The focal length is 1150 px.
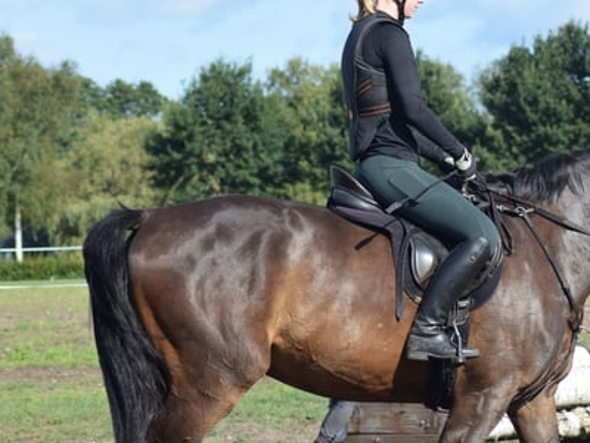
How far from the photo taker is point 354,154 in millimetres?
6511

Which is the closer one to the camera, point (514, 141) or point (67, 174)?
point (514, 141)

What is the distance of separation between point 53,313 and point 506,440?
23.5 m

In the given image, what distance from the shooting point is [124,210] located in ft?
21.1

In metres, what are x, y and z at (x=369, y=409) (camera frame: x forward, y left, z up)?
(10.55, -0.69, -1.74)

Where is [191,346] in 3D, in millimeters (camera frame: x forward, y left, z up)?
(6183, 555, -668)

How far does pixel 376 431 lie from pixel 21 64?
7351cm

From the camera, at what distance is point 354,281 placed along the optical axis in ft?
20.6

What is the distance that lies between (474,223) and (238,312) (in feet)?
4.45

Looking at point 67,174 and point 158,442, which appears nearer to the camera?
point 158,442

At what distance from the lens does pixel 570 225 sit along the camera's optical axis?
6630 mm

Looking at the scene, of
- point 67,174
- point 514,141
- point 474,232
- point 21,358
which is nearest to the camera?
point 474,232

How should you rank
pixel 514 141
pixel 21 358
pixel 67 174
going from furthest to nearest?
pixel 67 174, pixel 514 141, pixel 21 358

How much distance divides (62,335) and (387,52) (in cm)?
2010

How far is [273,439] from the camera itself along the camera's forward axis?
1292 centimetres

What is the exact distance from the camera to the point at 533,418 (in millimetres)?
6601

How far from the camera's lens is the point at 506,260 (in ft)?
21.0

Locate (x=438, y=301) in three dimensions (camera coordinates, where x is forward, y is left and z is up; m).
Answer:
(6.09, -0.77, -0.43)

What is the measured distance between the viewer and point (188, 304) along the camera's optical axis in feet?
20.2

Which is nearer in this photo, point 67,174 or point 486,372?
point 486,372

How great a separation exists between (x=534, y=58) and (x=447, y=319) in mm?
62346

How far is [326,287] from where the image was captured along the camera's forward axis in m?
6.25

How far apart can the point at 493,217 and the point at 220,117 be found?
7118 centimetres
